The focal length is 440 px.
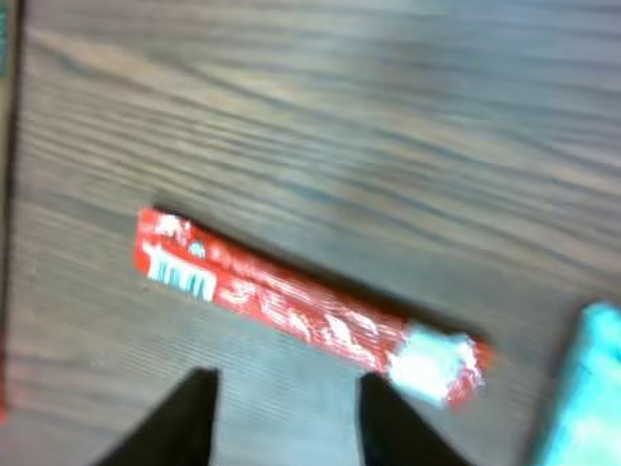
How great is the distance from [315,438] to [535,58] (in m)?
0.189

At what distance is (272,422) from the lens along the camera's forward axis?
0.716 feet

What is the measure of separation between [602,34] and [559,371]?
0.126 meters

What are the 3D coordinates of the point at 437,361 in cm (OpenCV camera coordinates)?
(5.3, 5.4, 18.5)

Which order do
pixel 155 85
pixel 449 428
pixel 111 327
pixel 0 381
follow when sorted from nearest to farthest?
pixel 155 85, pixel 449 428, pixel 111 327, pixel 0 381

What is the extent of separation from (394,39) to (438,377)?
0.136 meters

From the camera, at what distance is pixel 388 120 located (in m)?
0.166

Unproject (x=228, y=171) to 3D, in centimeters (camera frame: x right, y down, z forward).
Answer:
(-3.5, -2.6, 18.4)

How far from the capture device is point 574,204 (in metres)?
0.162

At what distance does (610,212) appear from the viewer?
0.160 metres

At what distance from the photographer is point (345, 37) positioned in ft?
0.526

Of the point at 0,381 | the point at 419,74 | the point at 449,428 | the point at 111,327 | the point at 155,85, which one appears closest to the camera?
the point at 419,74

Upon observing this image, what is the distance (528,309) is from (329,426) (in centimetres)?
10.6

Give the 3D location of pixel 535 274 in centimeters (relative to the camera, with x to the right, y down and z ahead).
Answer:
(8.7, 1.6, 17.2)

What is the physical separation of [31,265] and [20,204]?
0.033m

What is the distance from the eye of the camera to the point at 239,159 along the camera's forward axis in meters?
0.182

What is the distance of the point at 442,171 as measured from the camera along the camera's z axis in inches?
6.60

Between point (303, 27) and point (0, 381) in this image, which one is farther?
point (0, 381)

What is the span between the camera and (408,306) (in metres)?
0.186

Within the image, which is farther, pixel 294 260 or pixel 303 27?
pixel 294 260

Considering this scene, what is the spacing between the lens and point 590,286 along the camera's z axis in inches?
6.66

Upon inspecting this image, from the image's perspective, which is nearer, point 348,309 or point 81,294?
point 348,309

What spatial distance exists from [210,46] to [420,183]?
0.099m
